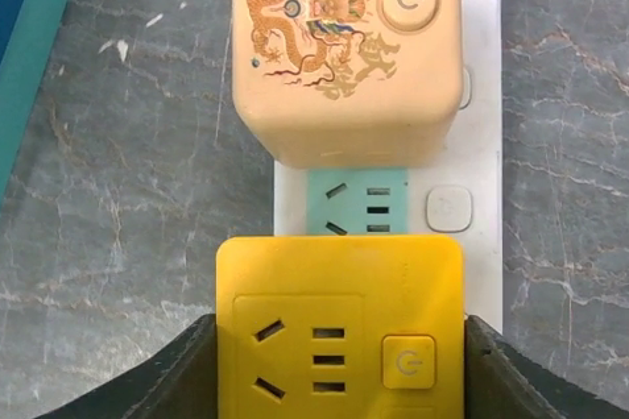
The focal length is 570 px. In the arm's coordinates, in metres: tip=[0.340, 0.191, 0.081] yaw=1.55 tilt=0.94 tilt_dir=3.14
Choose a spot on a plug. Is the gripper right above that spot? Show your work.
Plug: pixel (346, 11)
Going straight down, the gripper lands at: (343, 326)
Gap right in the picture ≈ 0.000 m
Gap up in the picture ≈ 0.076 m
Picture right, in the arm's axes = (cos(yaw), sin(yaw)) = (cos(1.55), sin(1.55)) = (0.021, 1.000)
Picture up, in the arm's axes = (-sin(yaw), cos(yaw)) = (-1.000, 0.021)
Move = gap right · picture right + gap up · picture up = 0.000 · (0.021, 1.000) + 0.076 · (-1.000, 0.021) = (-0.076, 0.002) m
Target = tip + move = (0.340, 0.191) + (-0.076, 0.002) = (0.264, 0.193) m
Length of the move = √((-0.076)² + 0.002²) = 0.076 m
Lined up (within 0.02 m)? 0.076 ≥ 0.02, so no
